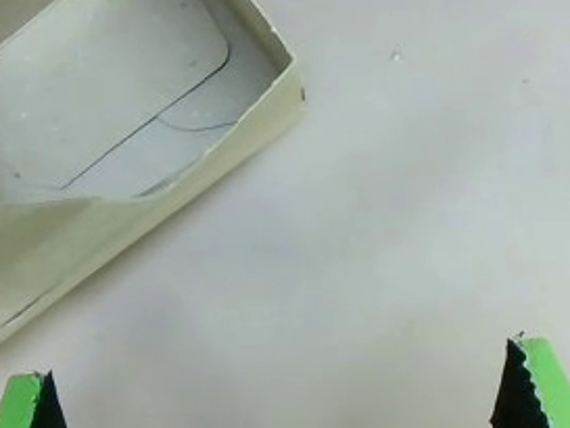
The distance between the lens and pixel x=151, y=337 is 24.7 cm.
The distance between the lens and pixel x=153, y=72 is 24.9 cm.
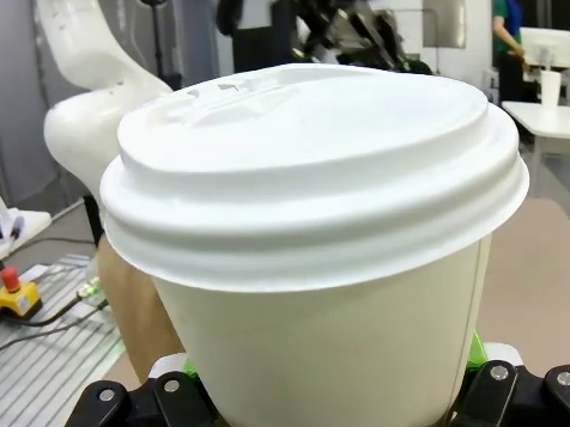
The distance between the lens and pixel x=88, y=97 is 62.4 cm.
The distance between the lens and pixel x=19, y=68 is 291.7 cm.
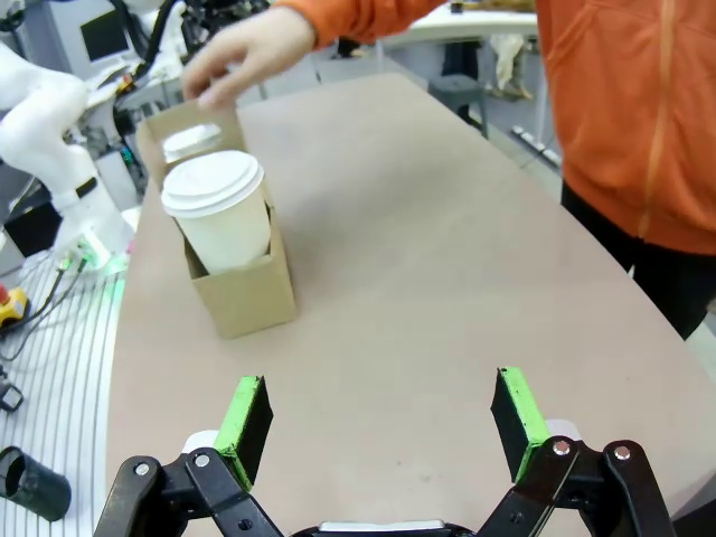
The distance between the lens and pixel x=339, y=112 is 78.5 cm.
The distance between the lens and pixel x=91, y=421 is 51.7 cm.
